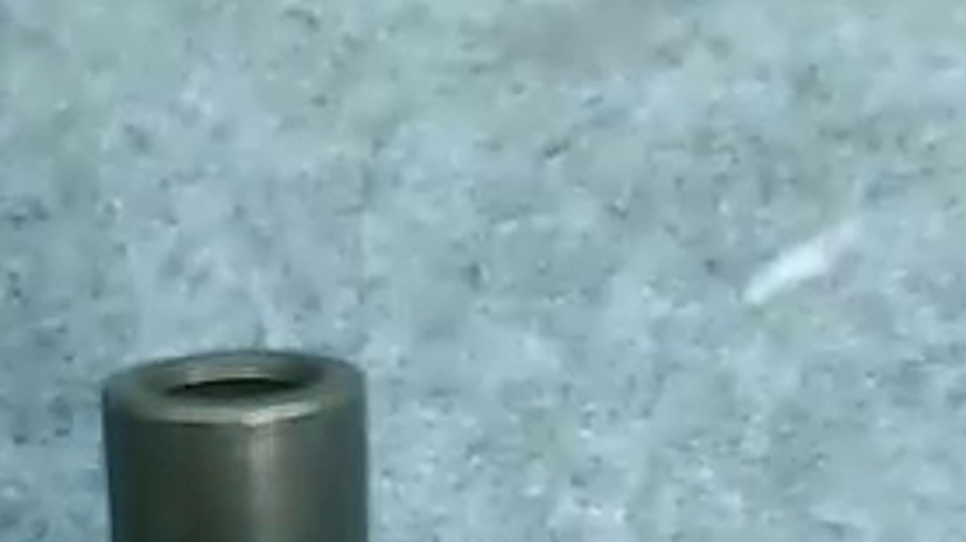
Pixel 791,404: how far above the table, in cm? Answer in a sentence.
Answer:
It's 0.0 centimeters up.
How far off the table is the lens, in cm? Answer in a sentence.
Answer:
It's 15.7 centimeters up.
